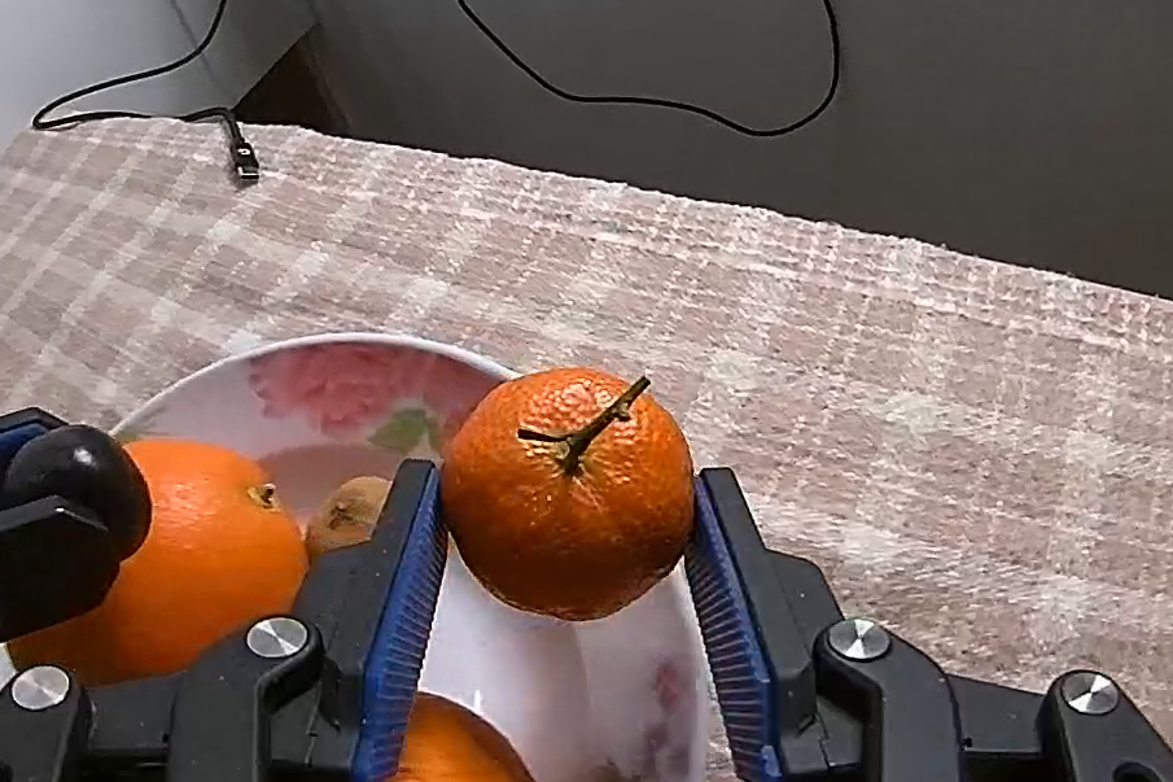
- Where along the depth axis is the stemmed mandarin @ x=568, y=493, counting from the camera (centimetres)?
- 10.1 cm.
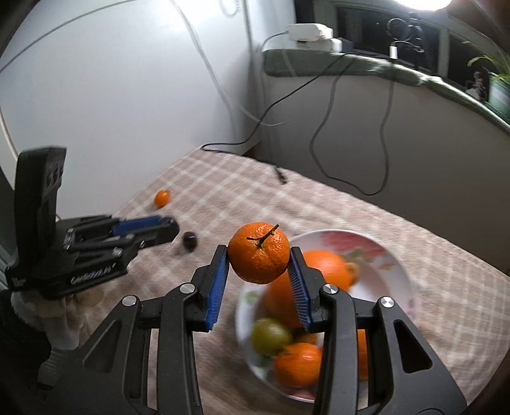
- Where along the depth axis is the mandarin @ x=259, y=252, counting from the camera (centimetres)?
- 10.1 cm.
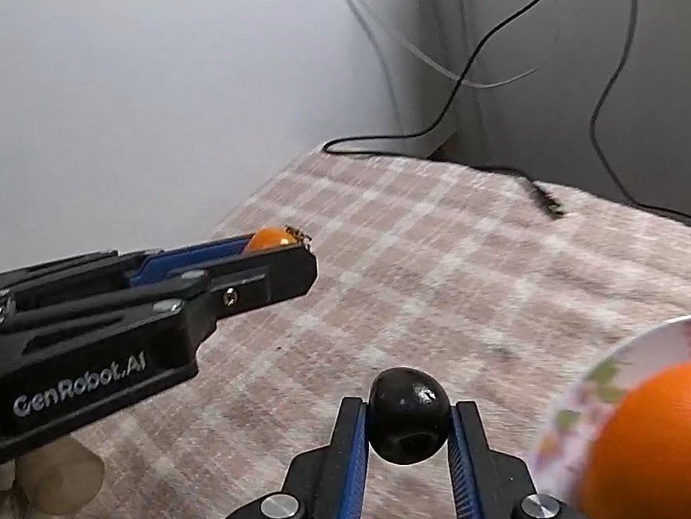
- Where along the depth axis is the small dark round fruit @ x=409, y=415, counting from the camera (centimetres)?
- 11.0 cm.
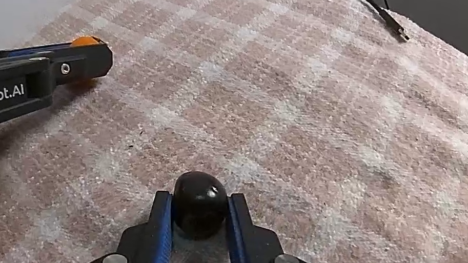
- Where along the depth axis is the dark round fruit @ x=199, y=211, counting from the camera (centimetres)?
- 11.1 cm.
